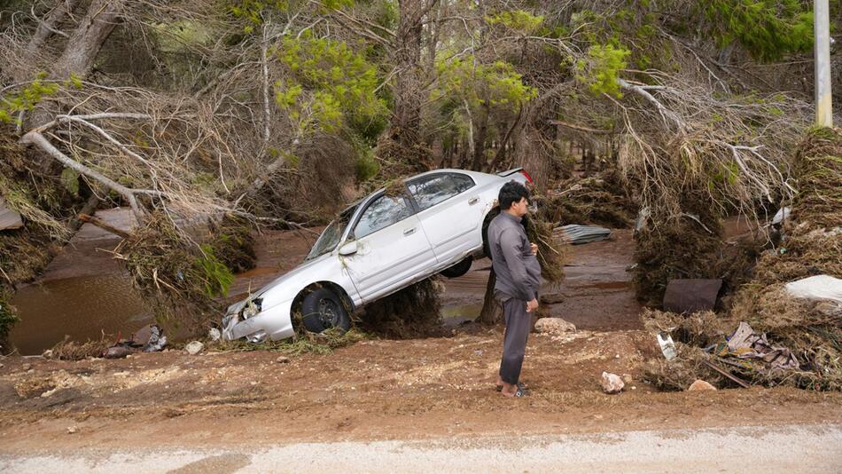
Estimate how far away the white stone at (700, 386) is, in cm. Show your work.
Endpoints: (687, 389), (717, 389)
Physical size ≈ 26.2 cm
Apparent size = 717 - 687 = 30 px
Focal length ≈ 730 px
Depth = focal length * physical size / apparent size = 730 * 26.2 / 30 = 637.5 cm
